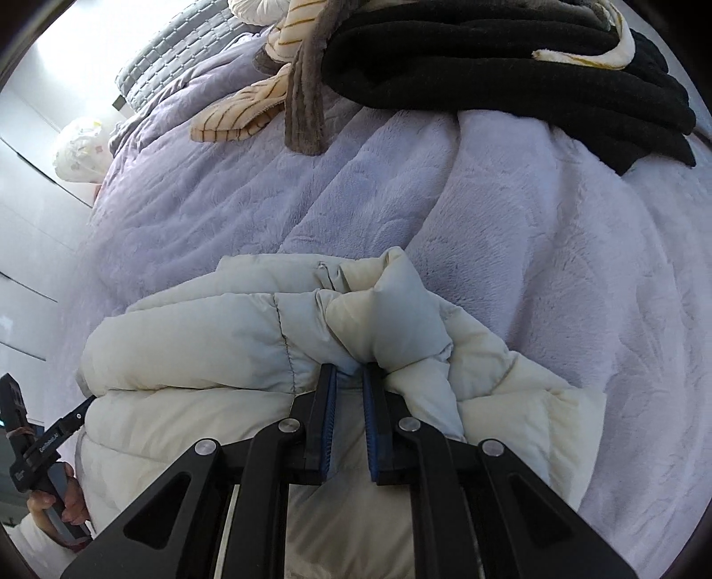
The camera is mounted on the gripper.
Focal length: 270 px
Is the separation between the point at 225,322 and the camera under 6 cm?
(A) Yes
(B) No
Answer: (B) No
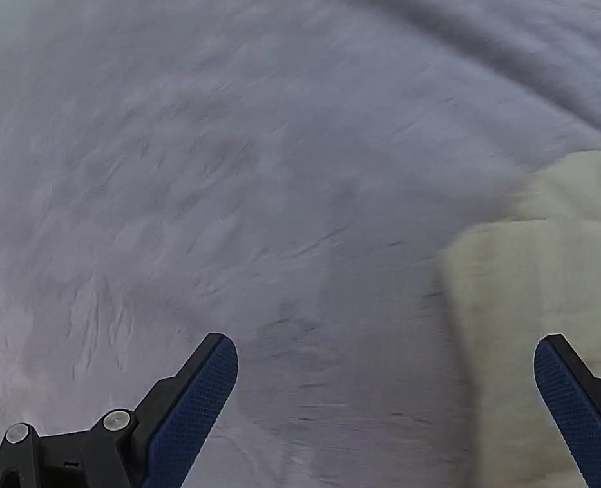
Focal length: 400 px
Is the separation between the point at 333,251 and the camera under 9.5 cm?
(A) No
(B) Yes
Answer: (A) No
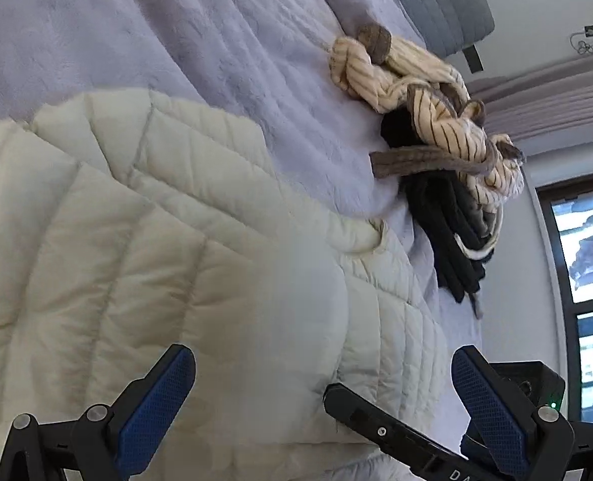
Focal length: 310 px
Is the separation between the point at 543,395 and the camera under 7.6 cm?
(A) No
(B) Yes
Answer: (A) No
